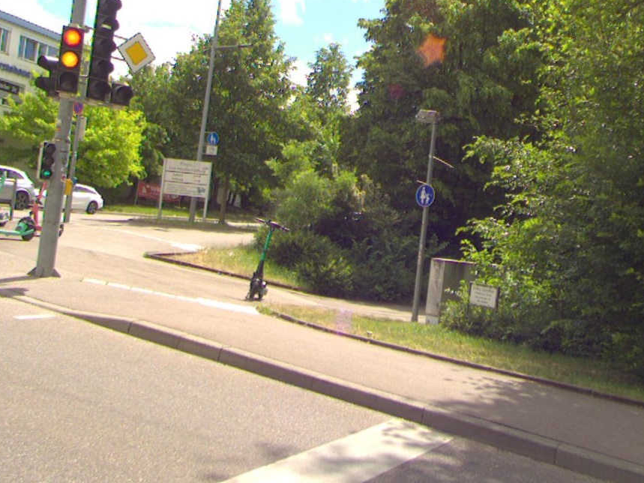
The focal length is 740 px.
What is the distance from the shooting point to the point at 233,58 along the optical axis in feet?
85.7

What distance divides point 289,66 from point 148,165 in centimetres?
2898

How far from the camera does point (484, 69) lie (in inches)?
879

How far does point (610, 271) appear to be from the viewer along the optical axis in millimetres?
7894

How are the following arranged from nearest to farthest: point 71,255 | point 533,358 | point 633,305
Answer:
point 633,305, point 533,358, point 71,255

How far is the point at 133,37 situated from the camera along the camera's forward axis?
1021cm

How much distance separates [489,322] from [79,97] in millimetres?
7117

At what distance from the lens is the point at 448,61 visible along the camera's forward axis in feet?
75.0

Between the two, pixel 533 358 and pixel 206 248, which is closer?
pixel 533 358

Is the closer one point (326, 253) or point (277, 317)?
point (277, 317)

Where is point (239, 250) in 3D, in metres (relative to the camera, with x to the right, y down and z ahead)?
(-2.13, 0.20, 19.49)

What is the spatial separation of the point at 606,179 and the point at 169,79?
67.7 feet

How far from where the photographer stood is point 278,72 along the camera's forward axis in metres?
26.2

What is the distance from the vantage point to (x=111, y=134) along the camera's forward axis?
4492 centimetres

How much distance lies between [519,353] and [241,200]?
2649 inches

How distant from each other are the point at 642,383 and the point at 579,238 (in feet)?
5.88

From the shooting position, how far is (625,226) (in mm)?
7692

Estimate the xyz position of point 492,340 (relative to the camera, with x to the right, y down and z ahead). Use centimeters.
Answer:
(273, 150, 1174)

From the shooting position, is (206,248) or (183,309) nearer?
(183,309)

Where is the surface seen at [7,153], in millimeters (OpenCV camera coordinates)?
(-18822, -5141, 45254)

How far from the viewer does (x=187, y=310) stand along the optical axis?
29.3 ft

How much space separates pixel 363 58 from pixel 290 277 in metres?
11.3

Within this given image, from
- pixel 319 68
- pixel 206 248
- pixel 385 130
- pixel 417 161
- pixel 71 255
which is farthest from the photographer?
pixel 319 68
